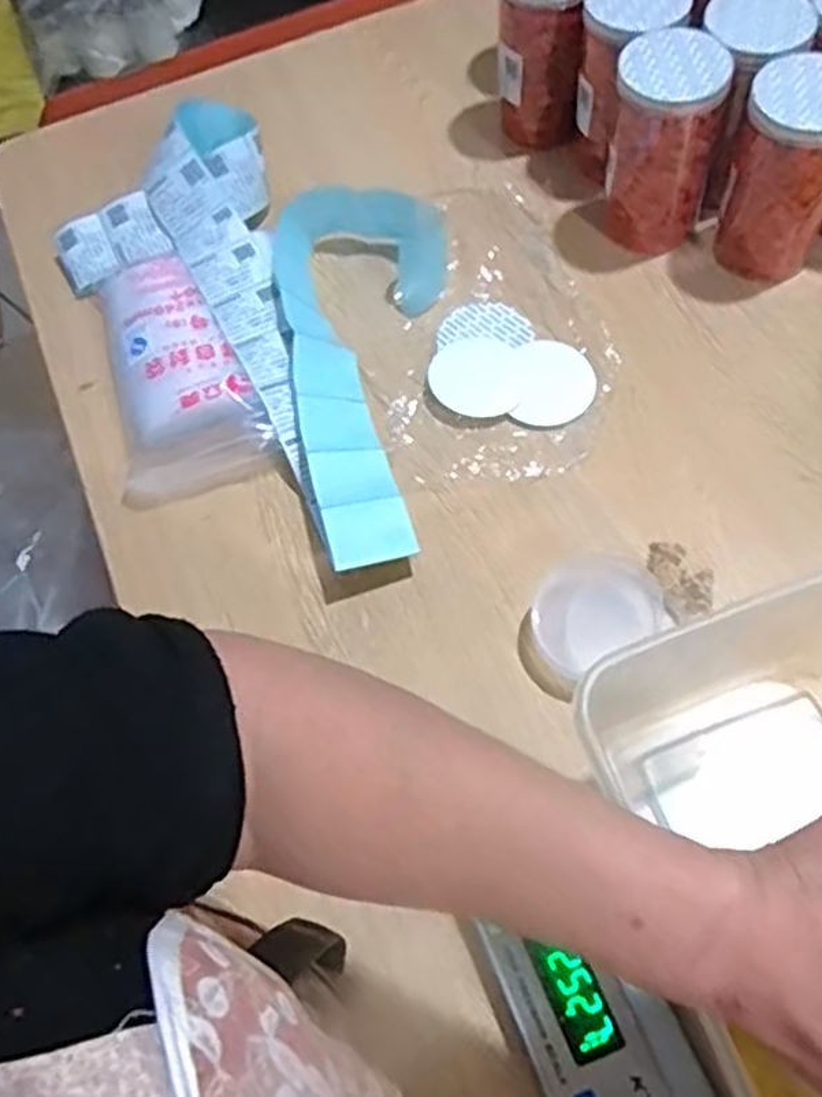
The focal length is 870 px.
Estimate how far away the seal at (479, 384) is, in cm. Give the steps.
Opposite edges: (426, 377), (521, 377)
True size ≈ 7.8 cm
Size in the image = 521 − 426 = 95 px
Depth = focal length × true size / size in the image = 870 × 7.8 / 95 = 71.4 cm
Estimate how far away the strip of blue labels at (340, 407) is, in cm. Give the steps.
Opposite edges: (357, 189), (357, 569)
True size ≈ 30.5 cm
Size in the image = 569 − 189 = 380 px
Depth = focal length × true size / size in the image = 870 × 30.5 / 380 = 69.8 cm
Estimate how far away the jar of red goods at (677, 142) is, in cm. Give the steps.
Opposite edges: (683, 26), (641, 256)
True size ≈ 19.2 cm
Size in the image = √((683 − 641)² + (256 − 26)²) = 234 px
Depth = focal length × true size / size in the image = 870 × 19.2 / 234 = 71.4 cm
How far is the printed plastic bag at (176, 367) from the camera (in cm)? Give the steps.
Opposite edges: (142, 262), (204, 492)
True size ≈ 20.0 cm
Size in the image = √((204 − 142)² + (492 − 262)²) = 238 px
Depth = focal length × true size / size in the image = 870 × 20.0 / 238 = 73.1 cm
